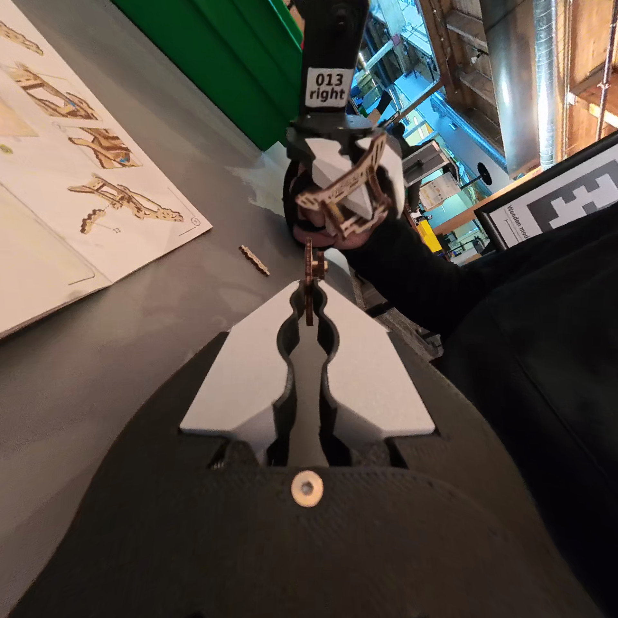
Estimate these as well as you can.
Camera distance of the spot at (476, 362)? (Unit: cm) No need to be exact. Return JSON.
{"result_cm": 27}
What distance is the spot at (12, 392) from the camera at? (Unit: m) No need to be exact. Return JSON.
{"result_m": 0.08}
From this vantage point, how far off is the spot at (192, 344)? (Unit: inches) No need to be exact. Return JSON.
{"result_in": 5}
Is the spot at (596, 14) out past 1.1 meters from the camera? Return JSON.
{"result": true}
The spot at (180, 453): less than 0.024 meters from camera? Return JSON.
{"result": false}
